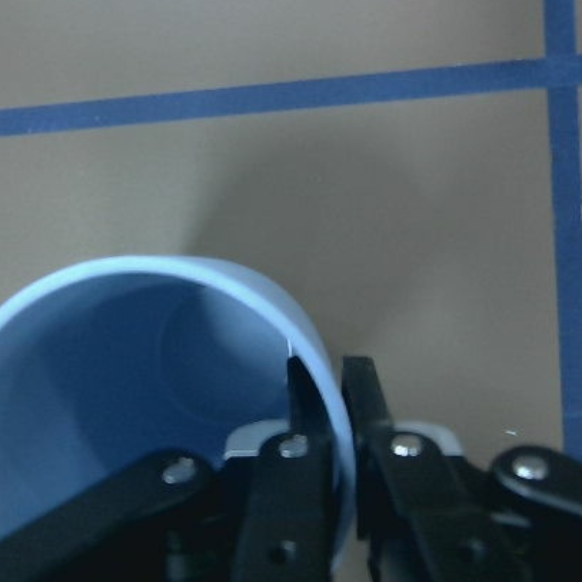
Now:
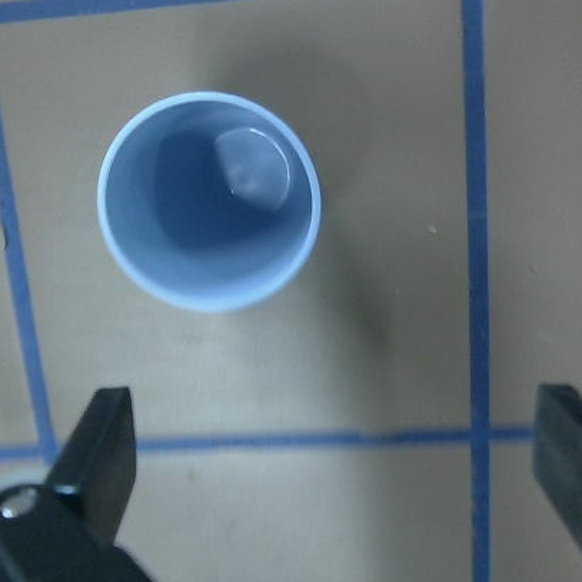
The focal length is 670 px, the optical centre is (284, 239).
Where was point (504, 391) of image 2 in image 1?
out of view
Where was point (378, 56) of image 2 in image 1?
[431, 191]
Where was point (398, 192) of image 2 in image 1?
[461, 377]
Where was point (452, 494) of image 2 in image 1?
out of view
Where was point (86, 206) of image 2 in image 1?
hidden
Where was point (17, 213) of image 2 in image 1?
out of view
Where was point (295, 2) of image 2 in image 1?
[316, 118]
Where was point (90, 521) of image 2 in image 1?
on the gripper
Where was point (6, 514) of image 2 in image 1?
on the gripper
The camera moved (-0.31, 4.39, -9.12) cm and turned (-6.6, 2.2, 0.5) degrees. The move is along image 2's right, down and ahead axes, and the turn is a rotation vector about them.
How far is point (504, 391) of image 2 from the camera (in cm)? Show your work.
Match in image 1: out of view, so can't triangulate
Estimated depth: about 35.0 cm
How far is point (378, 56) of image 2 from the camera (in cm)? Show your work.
Match in image 1: (431, 191)
Lens distortion: small
With the camera's turn undone = (431, 191) rotated by (6.6, -2.2, -0.5) degrees = (405, 112)
Parallax in y = 112 - 56 = 56 px
Pixels from centre = 112 - 239 = -127 px
Depth = (focal length * move down - pixels from centre * move ahead) / parallax = (670 * 4.39 - (-127) * (-9.12)) / 56 = (2941.3 - 1158.24) / 56 = 1783.06 / 56 = 31.8 cm
